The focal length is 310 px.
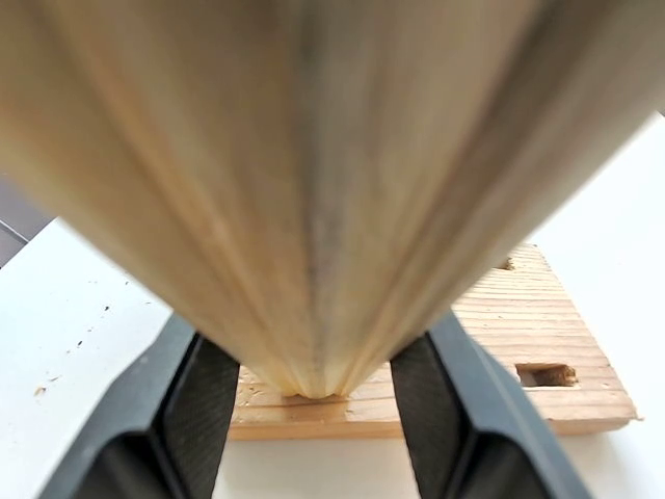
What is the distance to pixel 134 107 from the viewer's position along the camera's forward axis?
0.035 m

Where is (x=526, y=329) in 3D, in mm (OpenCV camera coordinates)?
(93, 29, 148)

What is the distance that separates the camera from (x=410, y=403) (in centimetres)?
7.2

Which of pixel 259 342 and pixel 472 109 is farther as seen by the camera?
pixel 259 342

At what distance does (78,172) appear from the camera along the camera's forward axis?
0.130ft

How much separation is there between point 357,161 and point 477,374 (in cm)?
4.7

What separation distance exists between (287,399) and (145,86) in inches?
4.09

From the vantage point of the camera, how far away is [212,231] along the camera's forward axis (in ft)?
0.153

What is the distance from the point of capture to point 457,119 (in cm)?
3.7

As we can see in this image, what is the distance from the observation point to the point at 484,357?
2.49 inches

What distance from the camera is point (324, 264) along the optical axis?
51 mm

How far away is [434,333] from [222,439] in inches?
2.18

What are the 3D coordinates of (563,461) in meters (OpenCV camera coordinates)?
(0.039, 0.032, 0.051)

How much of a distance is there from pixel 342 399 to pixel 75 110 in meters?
0.108

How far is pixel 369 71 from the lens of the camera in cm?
3.2

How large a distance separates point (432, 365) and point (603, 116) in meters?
0.047

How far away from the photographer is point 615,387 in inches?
5.15

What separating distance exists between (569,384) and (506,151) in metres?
0.140

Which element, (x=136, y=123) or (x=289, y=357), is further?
(x=289, y=357)

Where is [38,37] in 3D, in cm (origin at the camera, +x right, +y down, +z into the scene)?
(-2.8, -2.2, 2.9)

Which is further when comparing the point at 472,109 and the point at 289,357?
the point at 289,357
